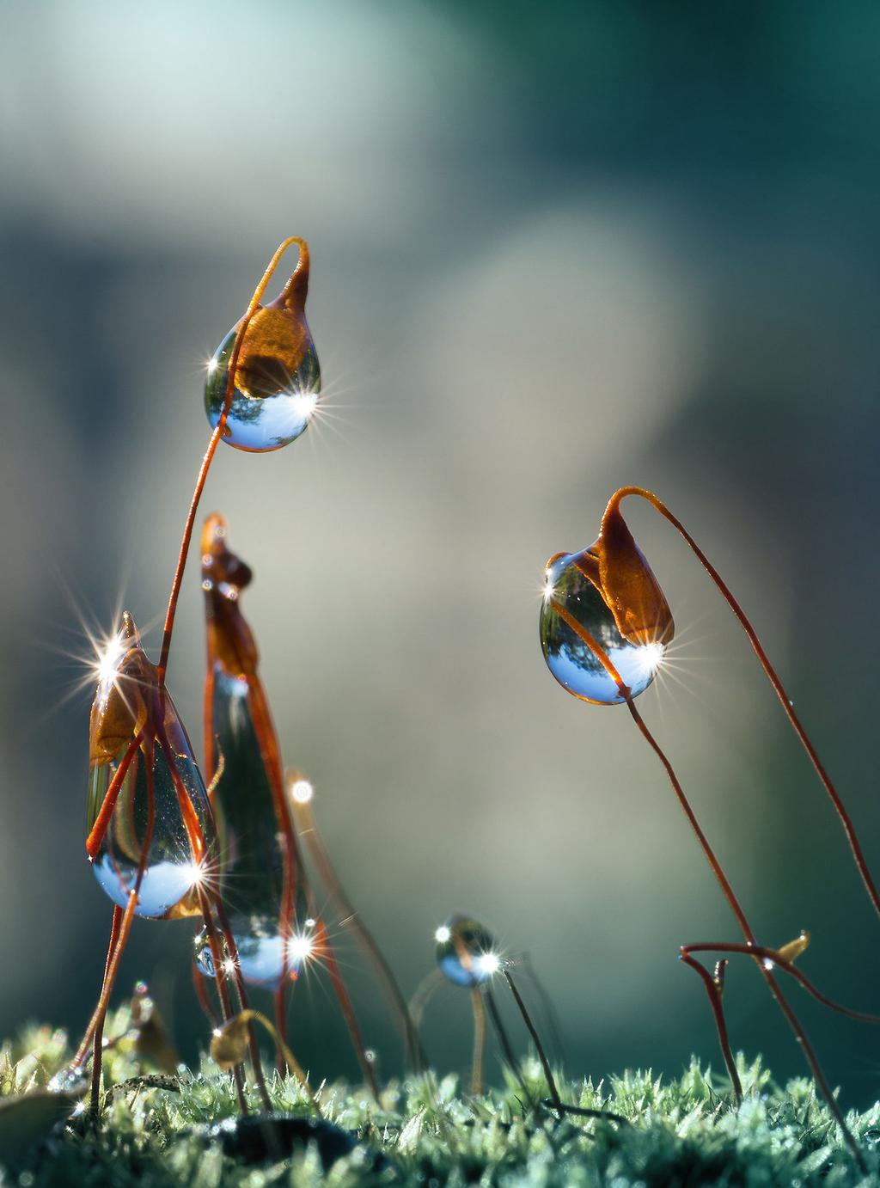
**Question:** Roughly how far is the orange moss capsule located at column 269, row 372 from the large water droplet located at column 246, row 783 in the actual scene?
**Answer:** Roughly 0.9 centimetres.

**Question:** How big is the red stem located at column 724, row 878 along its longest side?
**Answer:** Roughly 1.4 centimetres.

